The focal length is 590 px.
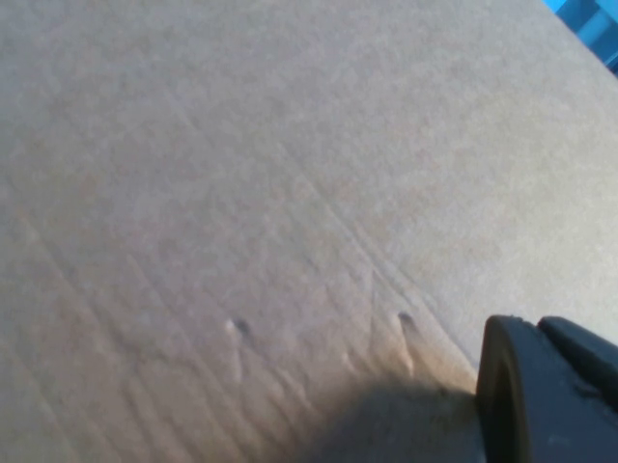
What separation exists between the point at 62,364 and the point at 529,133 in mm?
146

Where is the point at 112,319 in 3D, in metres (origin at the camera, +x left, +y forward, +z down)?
(0.035, 0.104, 0.015)

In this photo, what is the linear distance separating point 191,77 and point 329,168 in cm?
3.9

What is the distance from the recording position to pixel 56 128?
0.12 metres

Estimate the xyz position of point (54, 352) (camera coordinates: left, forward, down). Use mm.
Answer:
(42, 98, 19)

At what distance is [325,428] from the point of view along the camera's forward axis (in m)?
0.11

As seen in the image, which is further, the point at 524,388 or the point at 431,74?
the point at 431,74

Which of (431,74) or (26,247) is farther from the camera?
(431,74)

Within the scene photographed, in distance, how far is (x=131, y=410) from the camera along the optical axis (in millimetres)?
97

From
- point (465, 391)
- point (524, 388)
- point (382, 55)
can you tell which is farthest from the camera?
point (382, 55)

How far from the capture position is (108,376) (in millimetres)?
99

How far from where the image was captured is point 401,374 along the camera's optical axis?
4.74 inches

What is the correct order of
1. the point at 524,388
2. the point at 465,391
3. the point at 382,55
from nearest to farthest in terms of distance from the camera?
the point at 524,388, the point at 465,391, the point at 382,55

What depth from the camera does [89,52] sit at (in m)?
0.13

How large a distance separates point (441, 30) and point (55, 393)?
157 mm

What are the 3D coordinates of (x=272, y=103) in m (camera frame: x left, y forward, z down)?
(0.009, 0.145, -0.033)

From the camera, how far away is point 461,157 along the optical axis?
0.16m

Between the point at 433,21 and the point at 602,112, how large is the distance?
0.07 metres

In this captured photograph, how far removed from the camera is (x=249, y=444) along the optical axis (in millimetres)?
102

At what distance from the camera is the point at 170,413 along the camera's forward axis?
9.9 centimetres

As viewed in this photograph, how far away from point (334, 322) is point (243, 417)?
1.08 inches

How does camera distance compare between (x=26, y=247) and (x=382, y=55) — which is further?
(x=382, y=55)

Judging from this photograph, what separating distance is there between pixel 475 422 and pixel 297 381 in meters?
0.04
